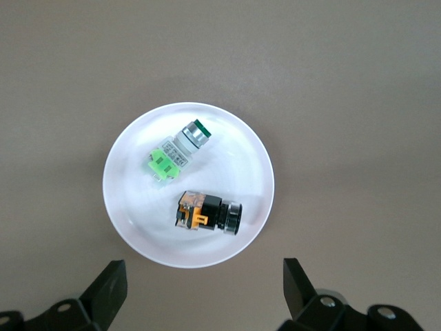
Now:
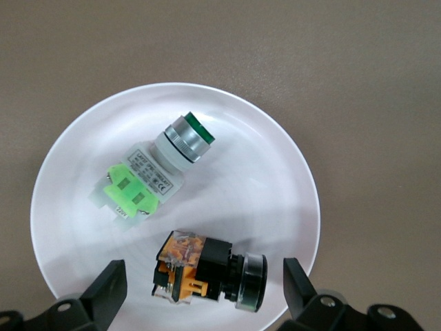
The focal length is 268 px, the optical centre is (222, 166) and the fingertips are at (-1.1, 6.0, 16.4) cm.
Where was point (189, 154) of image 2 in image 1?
[196, 143]
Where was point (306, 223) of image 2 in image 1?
[266, 186]
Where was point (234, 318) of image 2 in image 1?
[223, 245]
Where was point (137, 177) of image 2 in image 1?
[167, 156]
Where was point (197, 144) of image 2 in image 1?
[201, 137]
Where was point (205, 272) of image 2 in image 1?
[206, 211]
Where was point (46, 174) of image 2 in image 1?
[111, 156]
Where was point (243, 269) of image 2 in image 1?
[228, 211]
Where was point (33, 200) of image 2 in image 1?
[104, 171]
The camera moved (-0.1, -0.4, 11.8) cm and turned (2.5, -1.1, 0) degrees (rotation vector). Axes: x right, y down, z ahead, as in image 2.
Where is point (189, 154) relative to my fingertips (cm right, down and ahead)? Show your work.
In image 1: (196, 143)
Lens distortion: small, but the point shifts too little to triangulate reliably
Estimated depth ≈ 15.7 cm
Right of the camera = (x − centre x) × depth ÷ focal length = (189 − 222) × 15.7 ÷ 268 = -1.9 cm
Down from the camera = (y − centre y) × depth ÷ focal length = (154 − 166) × 15.7 ÷ 268 = -0.7 cm
Offset = (right, down, depth) − fingertips = (-1.9, -0.7, 15.7) − (-1.1, 6.0, 16.4) = (-0.8, -6.7, -0.7) cm
If I closed now, would that point be between the fingertips? no
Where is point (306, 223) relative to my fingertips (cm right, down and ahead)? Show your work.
In image 1: (266, 186)
Lens distortion: small
With the camera's turn undone = (266, 186) rotated by (-2.5, 1.1, 0) degrees = (272, 198)
Parallax in x = 272 − 306 = -34 px
Pixels from centre = 272 − 222 = 50 px
Depth = (focal length × move right − pixels from centre × move ahead) ÷ parallax = (268 × (-0.1) − 50 × 11.8) ÷ (-34) = (-26.8 − 590) ÷ (-34) = -616.8 ÷ (-34) = 18.1 cm
Right of the camera = (x − centre x) × depth ÷ focal length = (306 − 222) × 18.1 ÷ 268 = 5.7 cm
Down from the camera = (y − centre y) × depth ÷ focal length = (223 − 166) × 18.1 ÷ 268 = 3.8 cm
Offset = (right, down, depth) − fingertips = (5.7, 3.8, 18.1) − (-1.1, 6.0, 16.4) = (6.8, -2.2, 1.7) cm
If I closed now, would that point be between the fingertips? no
